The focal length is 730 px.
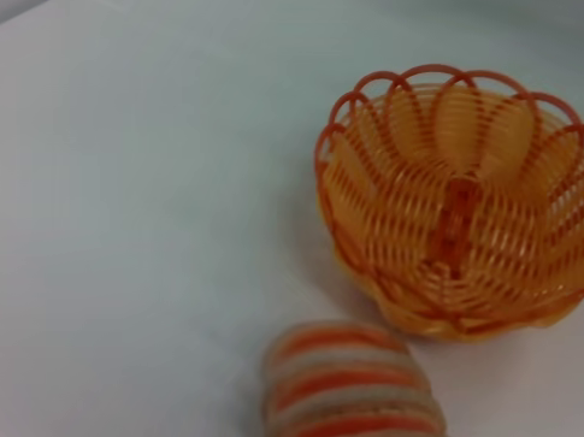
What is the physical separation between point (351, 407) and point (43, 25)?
0.343 metres

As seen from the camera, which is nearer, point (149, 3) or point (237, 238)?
point (237, 238)

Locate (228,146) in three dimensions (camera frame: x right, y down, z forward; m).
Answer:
(-0.034, -0.039, 0.390)

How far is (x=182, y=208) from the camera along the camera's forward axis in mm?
345

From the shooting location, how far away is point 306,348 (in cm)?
24.5

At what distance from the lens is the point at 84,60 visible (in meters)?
0.436

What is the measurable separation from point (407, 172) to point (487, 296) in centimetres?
8.3

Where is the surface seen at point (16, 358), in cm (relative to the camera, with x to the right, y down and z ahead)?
(-10.1, 5.1, 26.9)

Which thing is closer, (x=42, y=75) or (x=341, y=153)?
(x=341, y=153)

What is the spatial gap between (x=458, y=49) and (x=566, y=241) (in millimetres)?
227

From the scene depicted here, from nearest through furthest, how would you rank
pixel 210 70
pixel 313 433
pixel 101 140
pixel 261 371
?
pixel 313 433
pixel 261 371
pixel 101 140
pixel 210 70

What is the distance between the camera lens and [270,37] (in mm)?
491

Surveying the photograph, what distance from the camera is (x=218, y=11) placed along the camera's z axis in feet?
1.672

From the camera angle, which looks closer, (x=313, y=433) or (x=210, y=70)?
(x=313, y=433)

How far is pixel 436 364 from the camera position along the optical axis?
29.5cm

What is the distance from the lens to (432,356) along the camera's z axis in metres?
0.297

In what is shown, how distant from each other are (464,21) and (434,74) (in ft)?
0.310

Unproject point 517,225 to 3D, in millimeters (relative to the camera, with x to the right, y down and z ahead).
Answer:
(103, 3, 342)

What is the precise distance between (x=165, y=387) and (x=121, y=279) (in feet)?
0.189

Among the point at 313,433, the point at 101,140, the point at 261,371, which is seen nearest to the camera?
the point at 313,433

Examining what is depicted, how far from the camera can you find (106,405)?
26.0 cm

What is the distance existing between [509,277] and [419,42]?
247 millimetres

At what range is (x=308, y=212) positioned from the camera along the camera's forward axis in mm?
357
